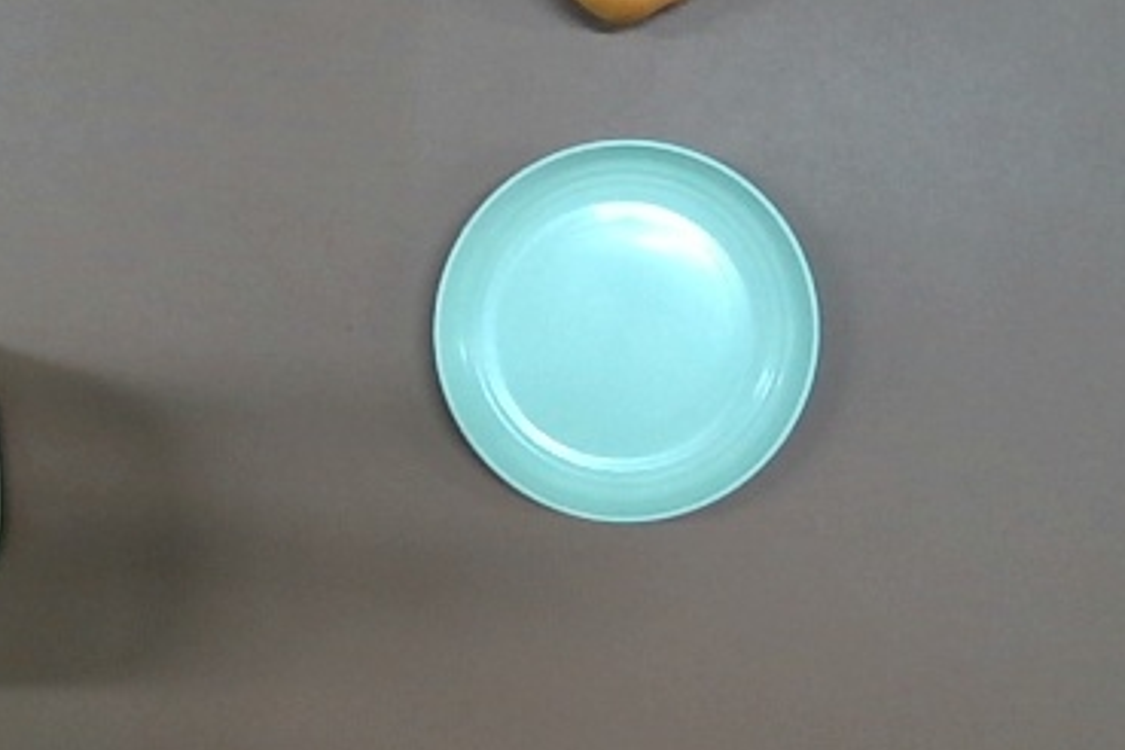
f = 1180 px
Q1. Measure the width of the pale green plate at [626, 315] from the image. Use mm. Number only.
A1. 198

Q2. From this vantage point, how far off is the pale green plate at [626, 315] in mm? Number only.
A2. 622

